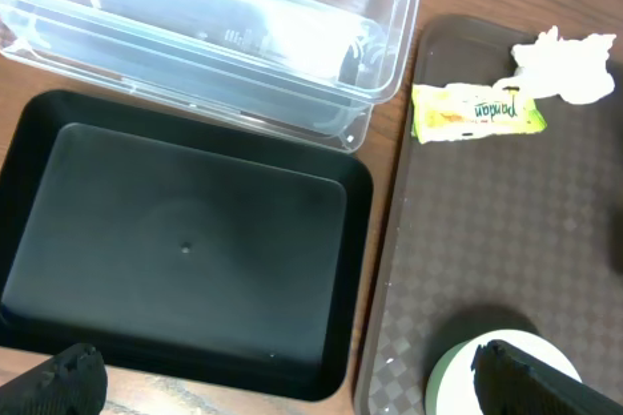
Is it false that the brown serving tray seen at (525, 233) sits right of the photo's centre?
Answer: no
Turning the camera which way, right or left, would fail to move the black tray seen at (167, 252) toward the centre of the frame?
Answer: right
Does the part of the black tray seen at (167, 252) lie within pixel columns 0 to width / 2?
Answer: yes
